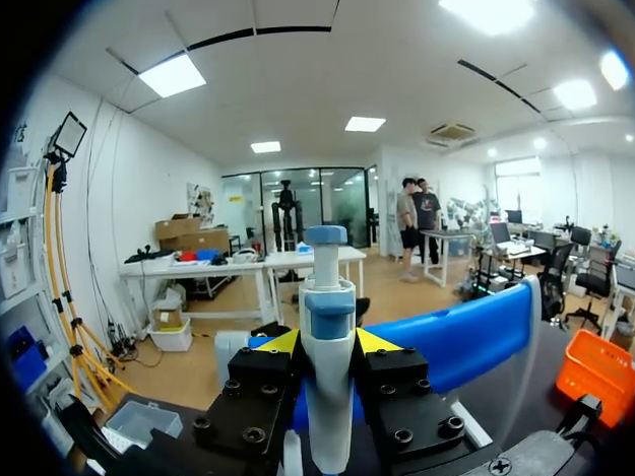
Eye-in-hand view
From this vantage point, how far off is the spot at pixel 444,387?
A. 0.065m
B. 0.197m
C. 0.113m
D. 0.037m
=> C
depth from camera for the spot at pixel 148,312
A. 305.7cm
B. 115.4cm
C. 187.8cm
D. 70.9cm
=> C
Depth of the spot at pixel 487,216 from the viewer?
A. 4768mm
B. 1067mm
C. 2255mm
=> C
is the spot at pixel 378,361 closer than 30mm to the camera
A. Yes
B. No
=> B
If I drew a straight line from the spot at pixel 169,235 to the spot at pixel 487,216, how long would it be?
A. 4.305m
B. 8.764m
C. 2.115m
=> A
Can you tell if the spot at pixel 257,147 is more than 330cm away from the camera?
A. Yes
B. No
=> A
